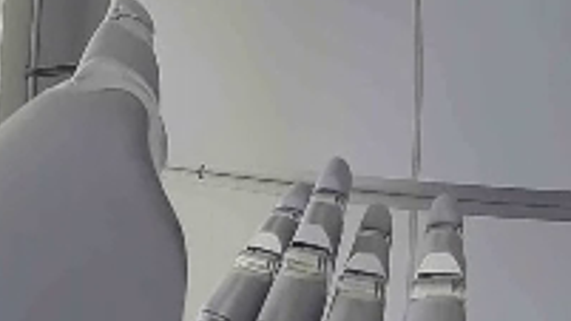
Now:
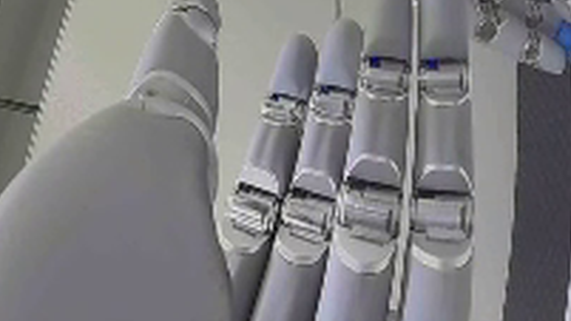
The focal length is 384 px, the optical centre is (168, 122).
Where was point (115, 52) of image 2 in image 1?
out of view
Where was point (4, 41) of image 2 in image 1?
[59, 7]
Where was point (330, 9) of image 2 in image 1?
out of view
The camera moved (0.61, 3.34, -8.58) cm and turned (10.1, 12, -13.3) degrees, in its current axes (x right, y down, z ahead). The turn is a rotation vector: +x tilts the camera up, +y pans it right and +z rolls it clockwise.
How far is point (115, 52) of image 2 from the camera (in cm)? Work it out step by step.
Same point in image 1: out of view, so can't triangulate
Depth ≈ 114.8 cm
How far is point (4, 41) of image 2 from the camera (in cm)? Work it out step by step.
Same point in image 1: (59, 7)
Lens distortion: too large to triangulate
Depth ≈ 176.4 cm
